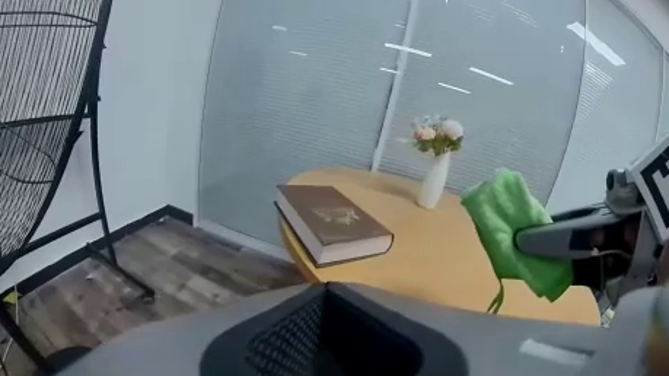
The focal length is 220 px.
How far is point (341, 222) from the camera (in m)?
0.400
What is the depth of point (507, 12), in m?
0.823
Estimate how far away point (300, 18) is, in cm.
104.1
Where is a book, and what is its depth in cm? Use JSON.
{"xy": [334, 220], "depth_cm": 40.0}
